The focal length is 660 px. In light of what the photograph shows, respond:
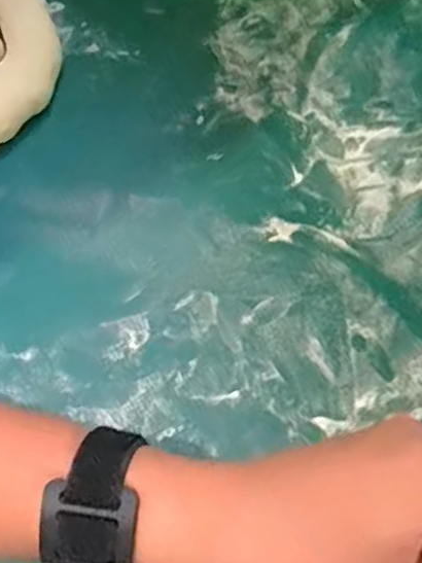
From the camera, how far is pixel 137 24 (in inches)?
17.02

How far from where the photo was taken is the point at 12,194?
374 mm

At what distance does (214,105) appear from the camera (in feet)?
1.344

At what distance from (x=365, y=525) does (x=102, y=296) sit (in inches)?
7.23

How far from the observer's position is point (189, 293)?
362mm

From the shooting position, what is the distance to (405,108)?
0.423m

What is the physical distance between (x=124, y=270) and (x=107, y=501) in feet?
0.505

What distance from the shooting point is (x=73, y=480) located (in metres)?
0.243

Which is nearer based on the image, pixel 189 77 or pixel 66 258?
pixel 66 258

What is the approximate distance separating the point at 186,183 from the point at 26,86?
11.0 cm

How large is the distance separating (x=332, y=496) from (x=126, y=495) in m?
0.073

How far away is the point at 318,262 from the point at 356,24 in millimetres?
174

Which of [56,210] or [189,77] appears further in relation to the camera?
[189,77]

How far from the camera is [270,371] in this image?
35.2 cm

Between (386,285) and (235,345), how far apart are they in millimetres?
91

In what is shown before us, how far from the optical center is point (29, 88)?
375 millimetres

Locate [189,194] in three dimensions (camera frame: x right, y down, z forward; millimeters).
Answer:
(-14, -51, 386)

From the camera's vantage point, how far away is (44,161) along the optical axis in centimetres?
38.4

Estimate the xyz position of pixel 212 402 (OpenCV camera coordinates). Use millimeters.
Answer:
(-1, 62, 342)

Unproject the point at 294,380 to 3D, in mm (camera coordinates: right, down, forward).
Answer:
(42, 51, 352)
